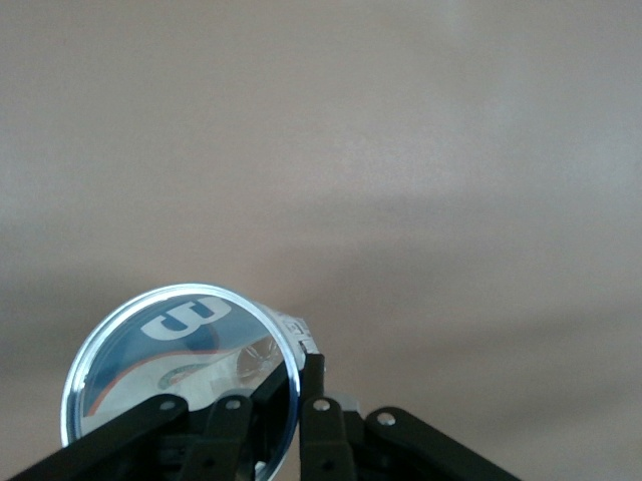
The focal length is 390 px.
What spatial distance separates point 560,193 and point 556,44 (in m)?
0.164

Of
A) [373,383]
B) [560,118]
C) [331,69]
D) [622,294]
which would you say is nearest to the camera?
[331,69]

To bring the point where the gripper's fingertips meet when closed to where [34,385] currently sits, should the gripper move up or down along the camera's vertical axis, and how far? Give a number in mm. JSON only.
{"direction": "down", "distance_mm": 49}

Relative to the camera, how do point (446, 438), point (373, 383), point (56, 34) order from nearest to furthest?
point (446, 438)
point (56, 34)
point (373, 383)

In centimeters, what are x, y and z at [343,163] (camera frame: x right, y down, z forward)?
(1.8, -7.5, 36.2)

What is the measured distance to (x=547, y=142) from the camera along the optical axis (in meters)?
0.434

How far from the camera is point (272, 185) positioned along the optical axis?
13.53 inches

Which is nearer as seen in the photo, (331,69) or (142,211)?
(142,211)

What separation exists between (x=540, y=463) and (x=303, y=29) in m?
0.575

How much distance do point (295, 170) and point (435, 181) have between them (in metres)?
0.147

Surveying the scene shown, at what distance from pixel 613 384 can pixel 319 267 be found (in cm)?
45.5

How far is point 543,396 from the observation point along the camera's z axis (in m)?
0.481

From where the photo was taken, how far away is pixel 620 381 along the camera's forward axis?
524 millimetres

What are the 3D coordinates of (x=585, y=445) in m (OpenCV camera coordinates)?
(0.350, 0.269, 0.516)

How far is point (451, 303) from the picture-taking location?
1.377 feet

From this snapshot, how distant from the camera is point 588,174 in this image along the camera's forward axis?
1.510 ft

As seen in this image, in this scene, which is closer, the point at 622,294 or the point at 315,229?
the point at 315,229

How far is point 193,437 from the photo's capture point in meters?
0.105

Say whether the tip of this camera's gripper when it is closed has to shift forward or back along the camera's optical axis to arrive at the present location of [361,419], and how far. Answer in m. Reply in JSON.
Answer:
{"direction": "back", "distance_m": 0.045}

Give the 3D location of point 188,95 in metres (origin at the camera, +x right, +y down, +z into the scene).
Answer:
(-0.110, -0.121, 0.313)

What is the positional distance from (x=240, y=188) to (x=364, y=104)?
14.0 centimetres

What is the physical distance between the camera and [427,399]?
0.426 m

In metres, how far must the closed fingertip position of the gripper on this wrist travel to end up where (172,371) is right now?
0.061

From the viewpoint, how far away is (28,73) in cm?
27.8

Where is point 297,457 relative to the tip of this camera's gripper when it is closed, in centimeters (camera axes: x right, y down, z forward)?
(-1.5, 13.6, 19.6)

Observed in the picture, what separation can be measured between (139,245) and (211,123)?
11.6cm

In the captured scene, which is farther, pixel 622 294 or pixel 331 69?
pixel 622 294
